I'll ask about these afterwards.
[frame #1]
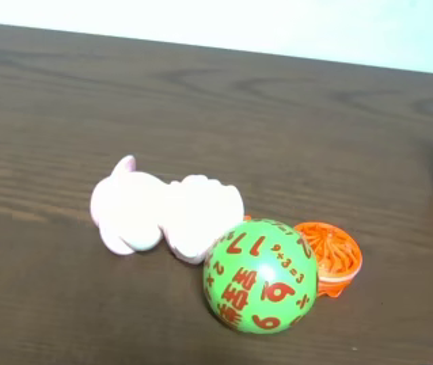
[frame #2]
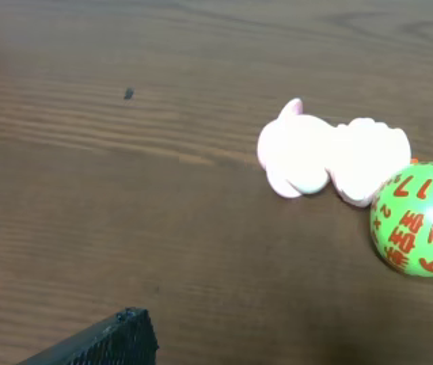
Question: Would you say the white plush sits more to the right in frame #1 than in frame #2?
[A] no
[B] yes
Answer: A

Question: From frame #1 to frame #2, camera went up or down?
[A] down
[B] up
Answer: A

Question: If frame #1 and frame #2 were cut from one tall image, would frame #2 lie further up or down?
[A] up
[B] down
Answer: B

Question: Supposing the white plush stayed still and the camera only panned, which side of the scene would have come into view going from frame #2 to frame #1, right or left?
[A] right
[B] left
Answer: A

